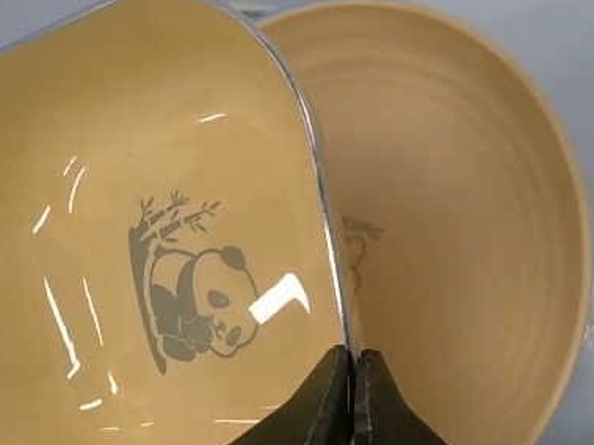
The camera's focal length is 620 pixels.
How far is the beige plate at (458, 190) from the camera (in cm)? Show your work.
Real size ≈ 15.1 cm
Opposite edges: (388, 1), (532, 444)
Size in pixels = √((532 - 388)² + (444 - 1)²) = 466 px
Depth = focal length · real size / size in pixels = 620 · 15.1 / 466 = 20.1 cm
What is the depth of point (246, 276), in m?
0.181
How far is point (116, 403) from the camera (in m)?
0.200
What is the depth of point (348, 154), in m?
0.232
